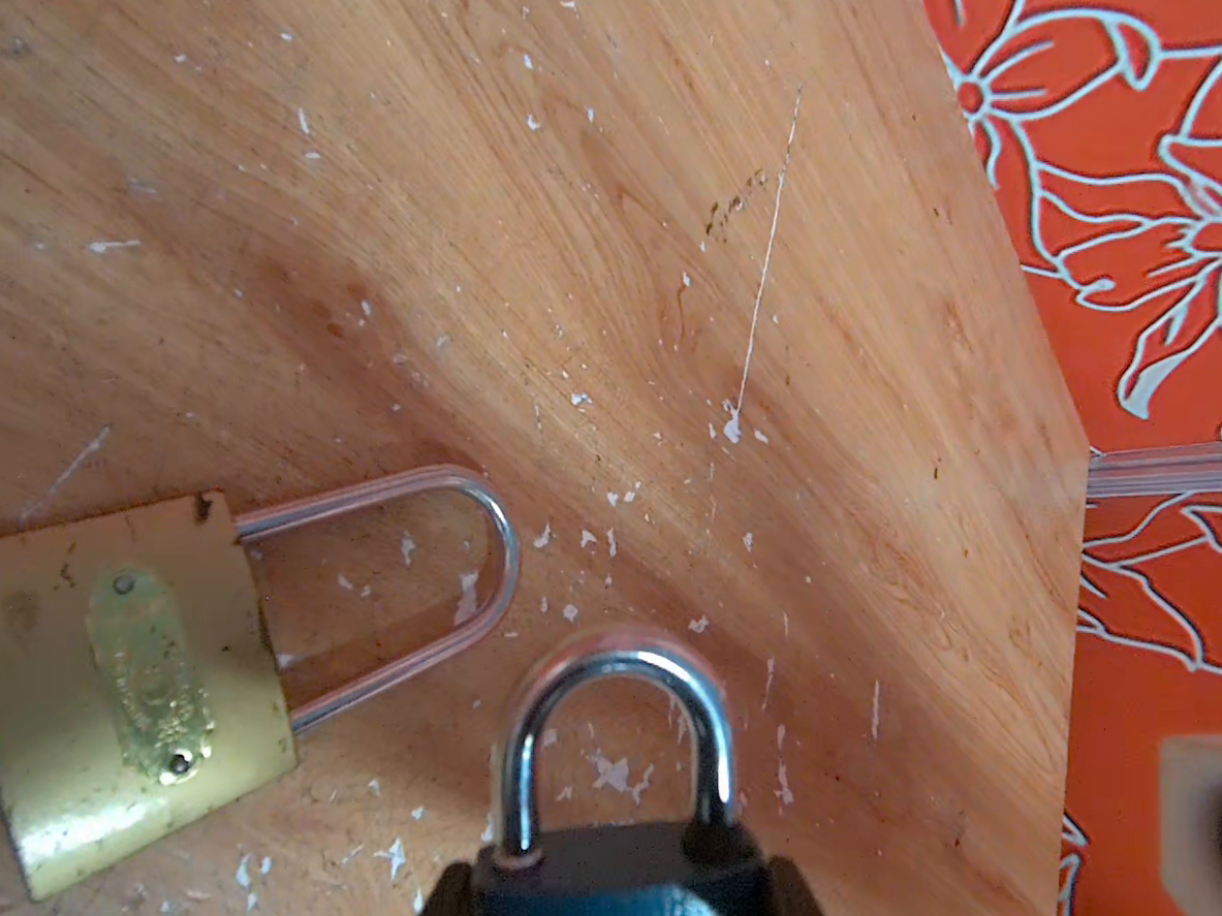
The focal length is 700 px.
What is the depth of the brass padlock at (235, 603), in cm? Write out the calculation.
True span ~ 5.5 cm
Opposite edges: (199, 493), (291, 769)
Span in pixels = sqrt((291 - 199)**2 + (769 - 493)**2) = 291 px
Depth = focal length * true span / span in pixels = 700 * 5.5 / 291 = 13.2 cm
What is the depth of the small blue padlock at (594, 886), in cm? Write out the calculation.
True span ~ 3.5 cm
Opposite edges: (474, 886), (766, 886)
Span in pixels = 766 - 474 = 292 px
Depth = focal length * true span / span in pixels = 700 * 3.5 / 292 = 8.4 cm
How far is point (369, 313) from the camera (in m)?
0.176
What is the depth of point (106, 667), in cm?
12.1
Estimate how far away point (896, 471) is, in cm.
39.4
